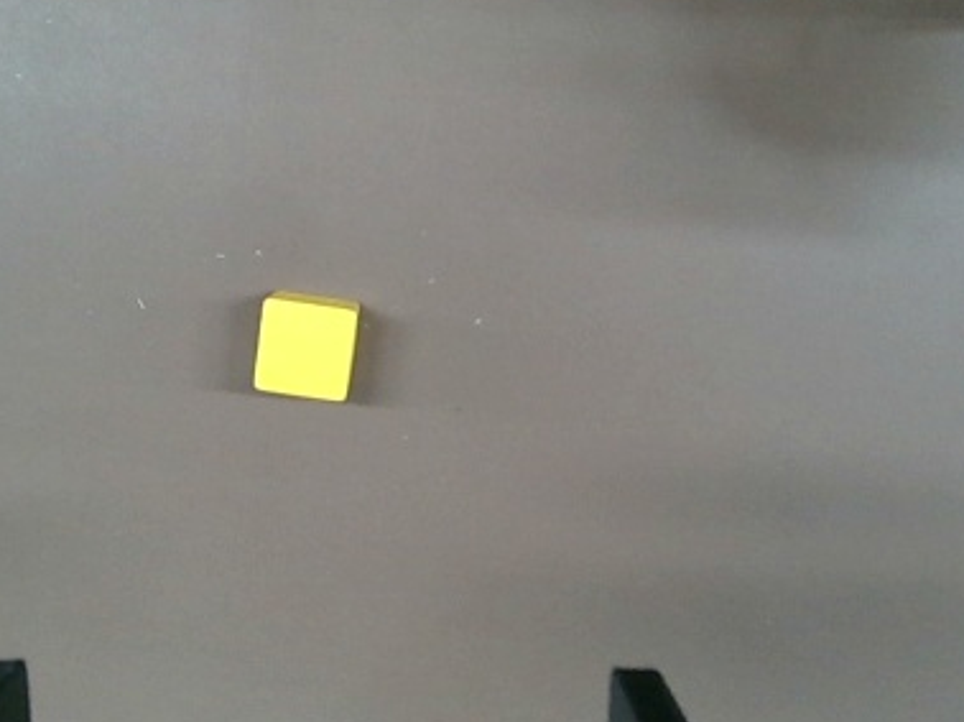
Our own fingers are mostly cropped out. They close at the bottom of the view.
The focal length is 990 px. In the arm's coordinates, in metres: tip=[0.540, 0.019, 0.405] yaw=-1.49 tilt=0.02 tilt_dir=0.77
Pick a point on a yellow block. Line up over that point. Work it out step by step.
Yellow block: pixel (312, 330)
Spot straight below the gripper: (379, 367)
Error right in the picture ~ -0.033 m
Error up in the picture ~ 0.027 m
Picture right, in the arm's axes = (cos(yaw), sin(yaw)) = (cos(-1.49), sin(-1.49)) = (0.081, -0.997)
Picture up, in the arm's axes = (-sin(yaw), cos(yaw)) = (0.997, 0.081)
Move = error right * picture right + error up * picture up = -0.033 * (0.081, -0.997) + 0.027 * (0.997, 0.081) = (0.024, 0.035) m
Goal = tip + move = (0.540, 0.019) + (0.024, 0.035) = (0.564, 0.054) m
Distance to move = sqrt(0.024**2 + 0.035**2) = 0.042 m
Lined up to begin with (within 0.02 m)? 0.042 >= 0.02, so no
